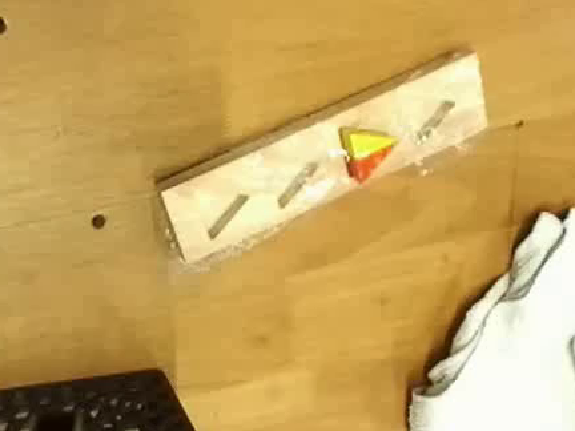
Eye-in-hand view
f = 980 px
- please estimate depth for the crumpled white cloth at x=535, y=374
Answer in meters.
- 0.736 m
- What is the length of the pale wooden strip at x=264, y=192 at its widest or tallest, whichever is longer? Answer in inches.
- 8.6 in
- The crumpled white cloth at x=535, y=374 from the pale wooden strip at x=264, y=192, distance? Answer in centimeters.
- 28.5 cm
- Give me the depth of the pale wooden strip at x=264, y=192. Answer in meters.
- 0.599 m
